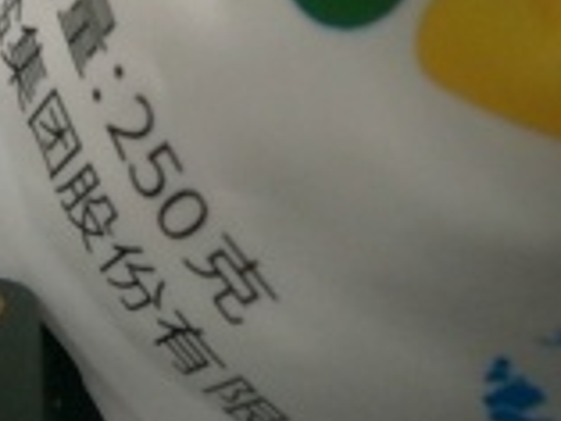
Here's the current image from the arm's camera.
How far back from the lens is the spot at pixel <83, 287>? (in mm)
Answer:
76 millimetres
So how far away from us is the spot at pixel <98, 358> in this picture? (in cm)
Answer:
8.1 centimetres
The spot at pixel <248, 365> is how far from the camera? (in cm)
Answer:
6.8 centimetres
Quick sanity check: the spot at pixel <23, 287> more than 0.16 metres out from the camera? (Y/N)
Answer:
N
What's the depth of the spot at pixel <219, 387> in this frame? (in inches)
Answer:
2.8 inches
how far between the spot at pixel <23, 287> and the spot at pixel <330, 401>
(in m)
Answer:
0.037 metres
